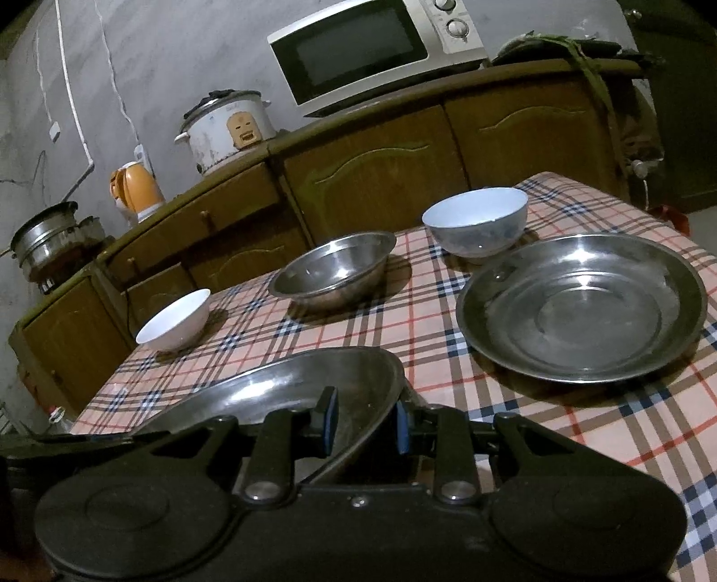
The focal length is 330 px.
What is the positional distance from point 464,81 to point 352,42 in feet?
0.904

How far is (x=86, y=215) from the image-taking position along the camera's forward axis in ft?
4.440

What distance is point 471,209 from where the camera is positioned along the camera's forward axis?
1.329 feet

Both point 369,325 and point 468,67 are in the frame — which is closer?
point 369,325

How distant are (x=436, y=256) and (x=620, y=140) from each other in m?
0.605

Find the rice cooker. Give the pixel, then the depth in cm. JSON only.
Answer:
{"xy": [229, 130], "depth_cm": 79.2}

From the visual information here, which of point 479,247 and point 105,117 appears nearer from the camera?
point 479,247

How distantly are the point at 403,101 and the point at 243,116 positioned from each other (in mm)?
498

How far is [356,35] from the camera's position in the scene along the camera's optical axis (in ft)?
1.838

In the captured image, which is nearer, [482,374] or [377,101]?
[482,374]

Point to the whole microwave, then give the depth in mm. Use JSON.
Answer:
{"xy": [372, 54], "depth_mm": 584}

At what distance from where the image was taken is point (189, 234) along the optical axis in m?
0.786

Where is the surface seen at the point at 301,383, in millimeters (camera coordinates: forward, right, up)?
(217, -39, -47)

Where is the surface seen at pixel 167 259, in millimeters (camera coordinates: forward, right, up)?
(864, -569, 161)

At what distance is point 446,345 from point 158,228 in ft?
2.835

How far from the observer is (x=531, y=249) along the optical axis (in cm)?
29.3

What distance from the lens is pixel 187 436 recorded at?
0.076 meters

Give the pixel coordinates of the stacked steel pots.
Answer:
[49,242]

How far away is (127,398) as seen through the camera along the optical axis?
16.18 inches

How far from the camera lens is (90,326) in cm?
90.9
